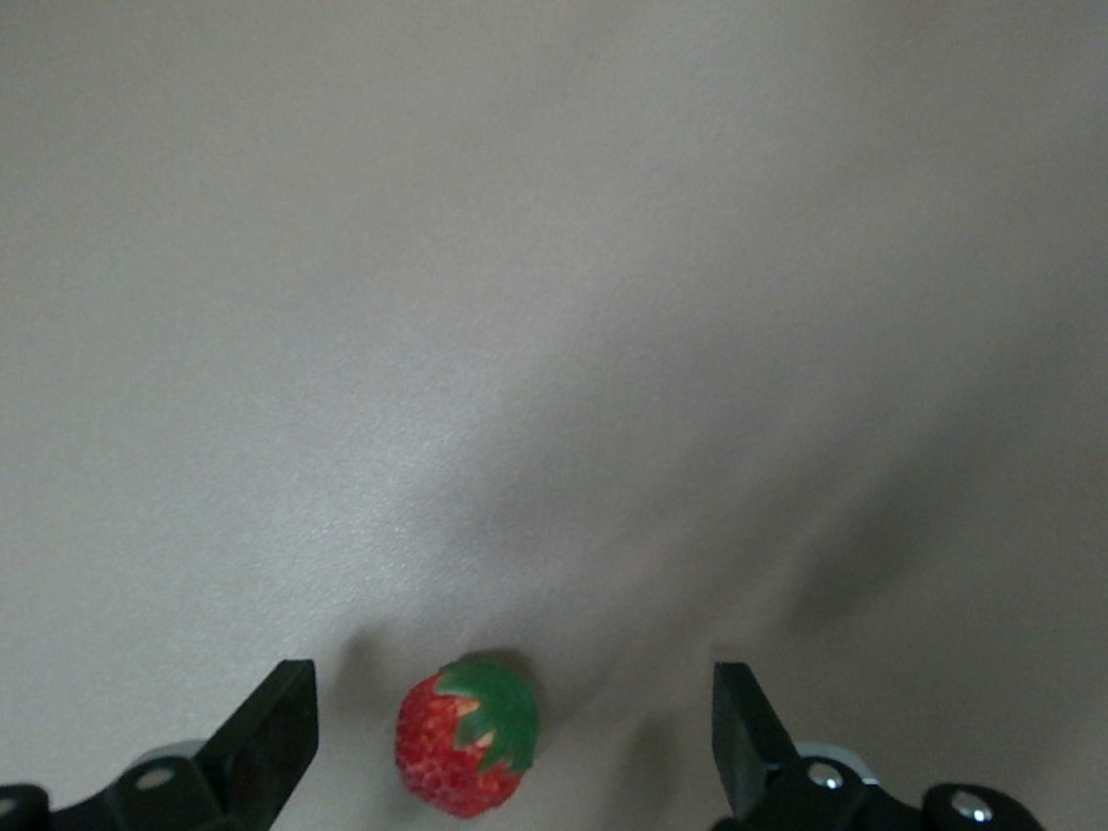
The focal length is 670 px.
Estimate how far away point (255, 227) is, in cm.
17.9
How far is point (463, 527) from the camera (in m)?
0.171
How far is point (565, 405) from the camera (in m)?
0.175
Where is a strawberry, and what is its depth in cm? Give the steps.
Location: (468, 726)
Endpoints: (406, 696), (524, 771)
Apparent size = sqrt((524 - 406)**2 + (771 - 696)**2) = 140 px
Physical size ~ 3.2 cm
Depth = focal length * physical size / apparent size = 670 * 3.2 / 140 = 15.3 cm
